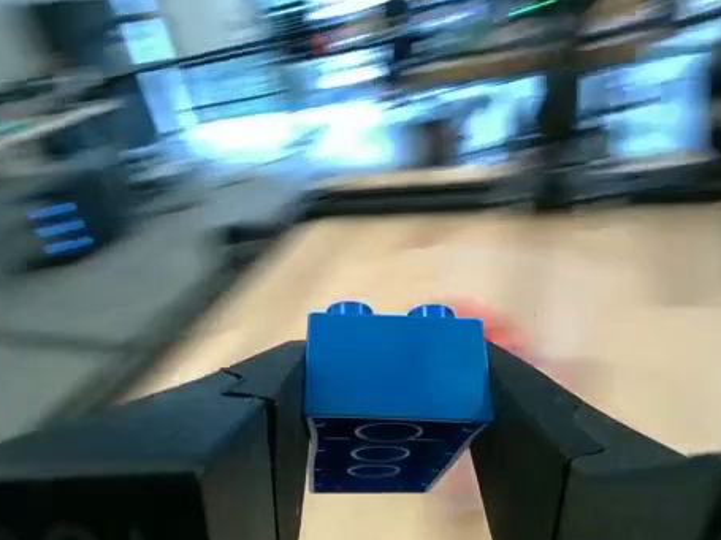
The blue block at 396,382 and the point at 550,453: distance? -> 3.1 cm or so.
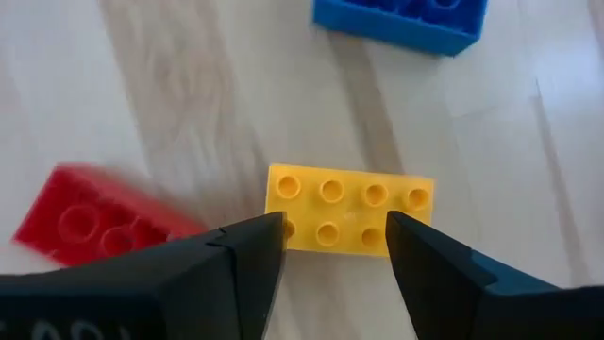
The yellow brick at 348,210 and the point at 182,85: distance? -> 8.6 cm or so.
